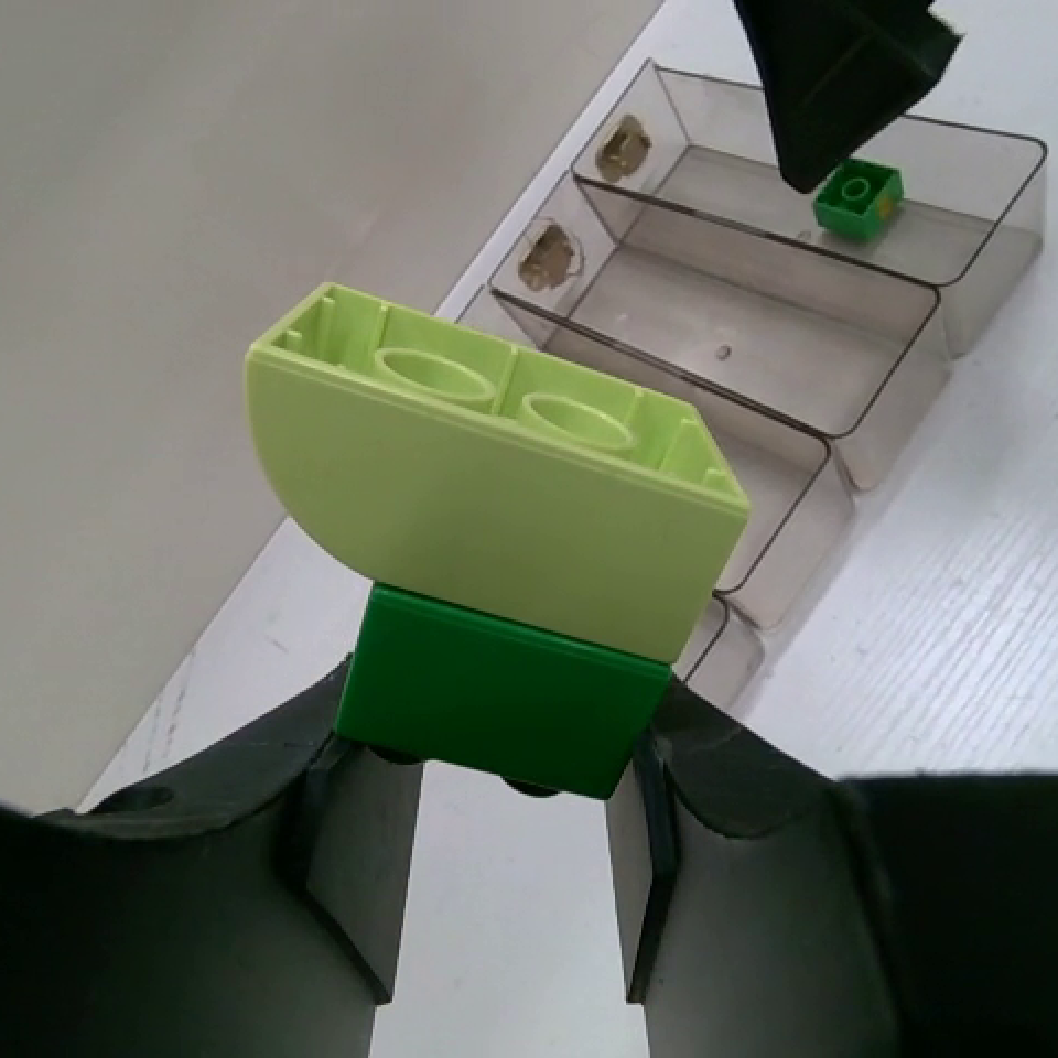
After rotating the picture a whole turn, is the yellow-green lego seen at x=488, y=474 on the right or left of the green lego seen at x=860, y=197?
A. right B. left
B. left
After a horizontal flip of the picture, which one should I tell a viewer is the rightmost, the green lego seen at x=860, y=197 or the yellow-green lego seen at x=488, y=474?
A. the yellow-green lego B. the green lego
A. the yellow-green lego
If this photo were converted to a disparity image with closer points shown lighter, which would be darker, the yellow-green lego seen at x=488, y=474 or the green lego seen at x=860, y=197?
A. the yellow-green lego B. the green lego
B. the green lego
